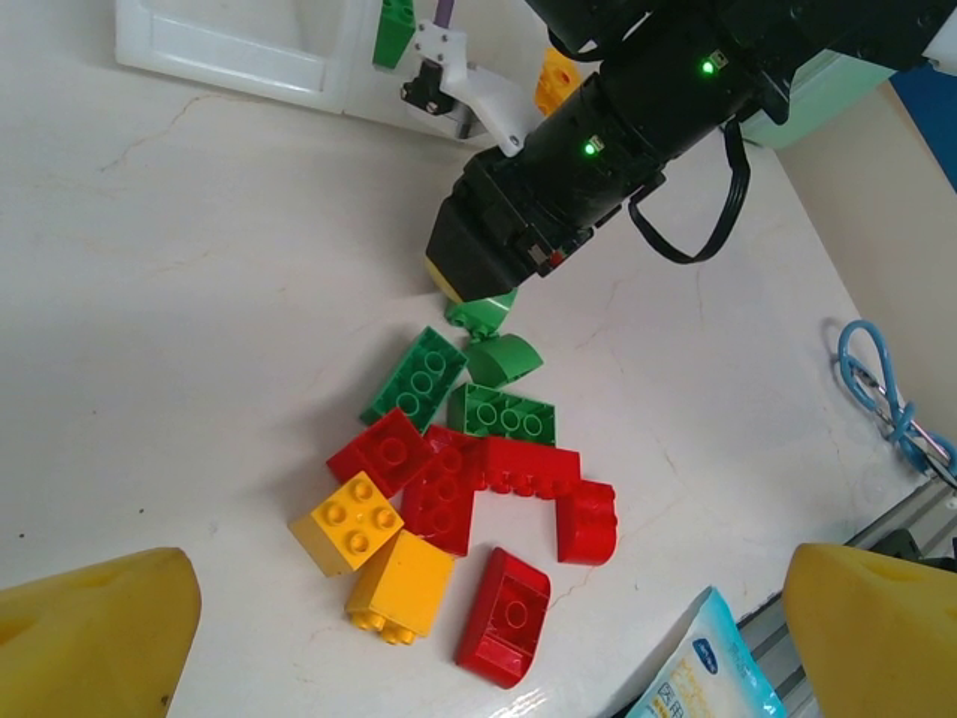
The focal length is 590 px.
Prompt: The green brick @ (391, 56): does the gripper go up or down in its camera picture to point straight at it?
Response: Up

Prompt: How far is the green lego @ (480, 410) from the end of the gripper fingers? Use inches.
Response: About 9.6 inches

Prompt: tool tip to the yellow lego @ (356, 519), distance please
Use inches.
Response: About 6.9 inches

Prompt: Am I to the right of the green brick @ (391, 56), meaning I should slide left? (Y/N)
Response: Y

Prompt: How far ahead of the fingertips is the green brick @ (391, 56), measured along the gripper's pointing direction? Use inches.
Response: About 15.8 inches

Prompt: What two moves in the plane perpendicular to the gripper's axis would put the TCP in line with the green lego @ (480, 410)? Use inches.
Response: 0.1 inches left, 4.0 inches down

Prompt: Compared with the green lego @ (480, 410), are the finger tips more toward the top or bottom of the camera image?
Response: Bottom

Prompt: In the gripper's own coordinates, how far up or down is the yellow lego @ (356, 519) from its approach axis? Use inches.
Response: 4.0 inches down

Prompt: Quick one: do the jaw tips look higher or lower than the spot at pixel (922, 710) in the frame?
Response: Higher

